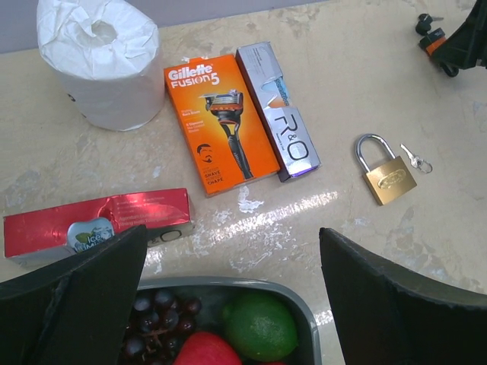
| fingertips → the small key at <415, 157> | 405 mm |
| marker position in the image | No marker visible |
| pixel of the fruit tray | <228, 281> |
